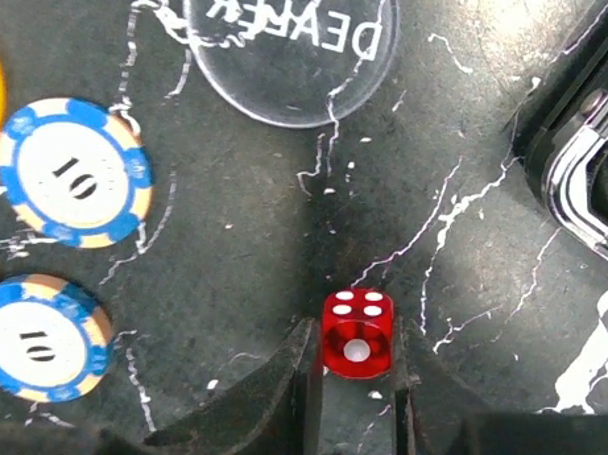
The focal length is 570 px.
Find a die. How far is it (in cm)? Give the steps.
Position in the image: (356, 323)
Edges: (358, 289), (358, 379)
Size in pixels = 379 - 289 = 90 px
Real size ≈ 2.4 cm
Depth = focal length · real size / size in pixels = 570 · 2.4 / 90 = 15.2 cm
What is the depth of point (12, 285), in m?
0.157
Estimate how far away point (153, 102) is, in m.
0.144
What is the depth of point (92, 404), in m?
0.180
